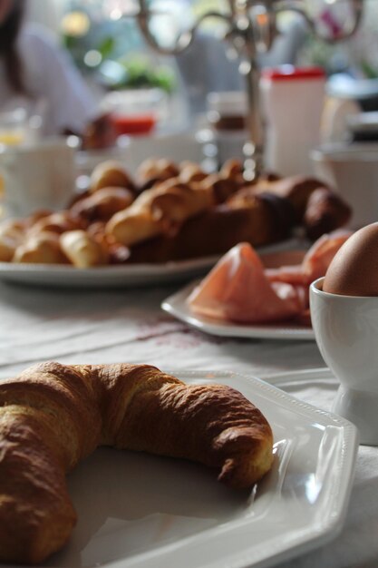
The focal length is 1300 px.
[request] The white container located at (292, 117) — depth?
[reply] about 164 cm
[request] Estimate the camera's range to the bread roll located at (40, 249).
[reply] about 126 cm
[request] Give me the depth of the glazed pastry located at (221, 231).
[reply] about 127 cm
